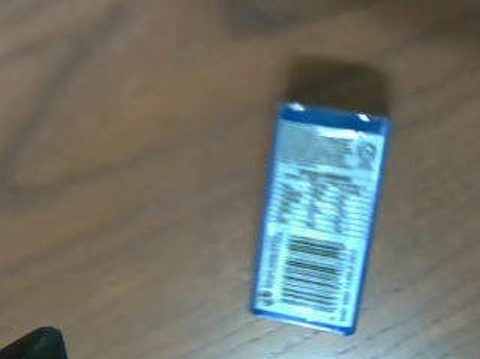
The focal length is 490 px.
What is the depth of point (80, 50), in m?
0.20
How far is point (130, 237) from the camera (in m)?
0.21
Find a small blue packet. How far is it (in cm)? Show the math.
Position in the image: (328, 162)
Endpoints: (302, 324), (336, 109)
Span in pixels = sqrt((336 - 302)**2 + (324 - 109)**2) = 218 px
Actual span ~ 7.6 cm
Distance from the camera = focal length * actual span / span in pixels = 490 * 7.6 / 218 = 17.1 cm
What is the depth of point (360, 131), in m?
0.16
